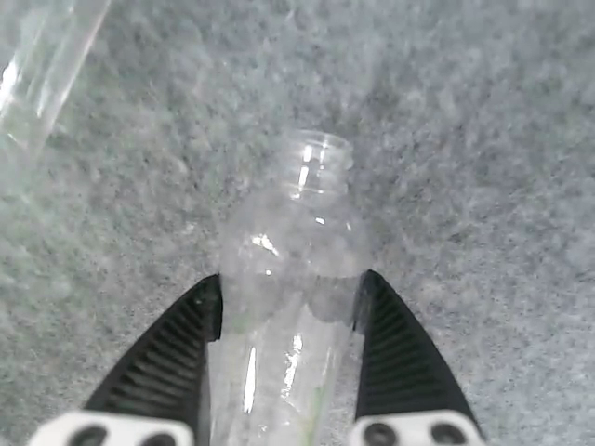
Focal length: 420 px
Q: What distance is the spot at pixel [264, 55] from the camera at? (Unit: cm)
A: approx. 11.4 cm
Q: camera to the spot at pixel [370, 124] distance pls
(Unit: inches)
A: approx. 4.7 in
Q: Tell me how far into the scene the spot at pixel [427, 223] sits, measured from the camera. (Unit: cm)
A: approx. 13.2 cm
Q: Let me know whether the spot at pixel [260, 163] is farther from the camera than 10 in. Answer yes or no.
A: no
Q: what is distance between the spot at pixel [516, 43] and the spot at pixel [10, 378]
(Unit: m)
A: approx. 0.224 m
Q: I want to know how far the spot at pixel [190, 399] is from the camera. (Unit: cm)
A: approx. 8.7 cm
